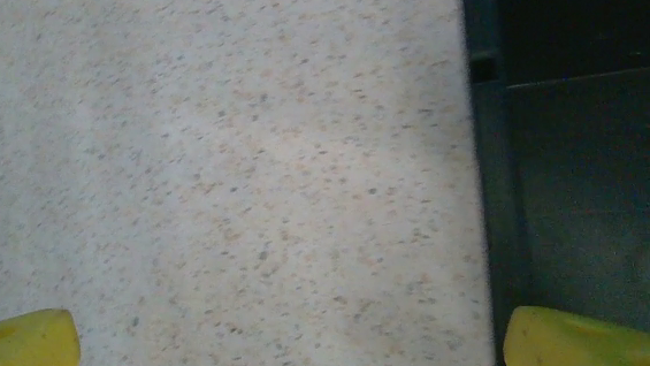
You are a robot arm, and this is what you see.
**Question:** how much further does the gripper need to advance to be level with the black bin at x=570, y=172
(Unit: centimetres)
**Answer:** Approx. 8.9 cm

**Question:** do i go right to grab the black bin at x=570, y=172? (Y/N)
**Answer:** Y

